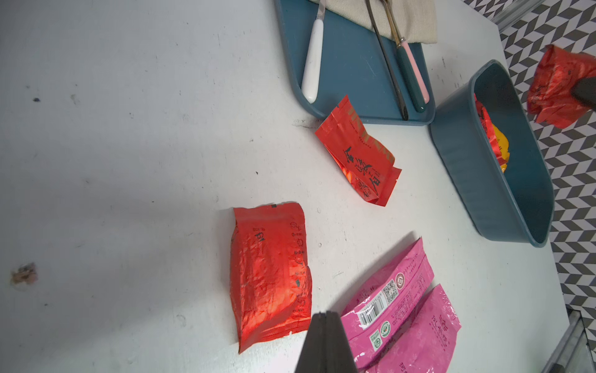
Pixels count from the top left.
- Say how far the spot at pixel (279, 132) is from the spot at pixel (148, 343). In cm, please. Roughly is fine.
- approx 17 cm
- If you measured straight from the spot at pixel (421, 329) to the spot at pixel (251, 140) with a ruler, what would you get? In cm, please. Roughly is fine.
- Estimated: 25 cm.
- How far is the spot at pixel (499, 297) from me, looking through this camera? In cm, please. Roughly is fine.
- I'd say 35 cm.
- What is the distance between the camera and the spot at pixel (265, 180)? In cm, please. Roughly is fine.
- Somewhere near 18 cm.
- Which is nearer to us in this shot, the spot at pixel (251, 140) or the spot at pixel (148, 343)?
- The spot at pixel (148, 343) is closer to the camera.
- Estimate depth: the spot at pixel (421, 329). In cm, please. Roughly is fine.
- The camera is 22 cm from the spot at pixel (421, 329).
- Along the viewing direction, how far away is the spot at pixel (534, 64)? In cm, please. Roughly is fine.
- About 55 cm from the camera.
